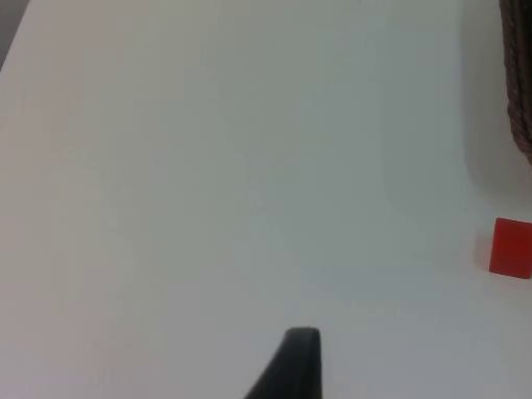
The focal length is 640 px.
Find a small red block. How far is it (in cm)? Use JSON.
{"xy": [515, 237], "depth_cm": 44.3}
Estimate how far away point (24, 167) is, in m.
0.548
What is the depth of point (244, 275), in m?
0.470
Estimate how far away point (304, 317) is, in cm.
44.5
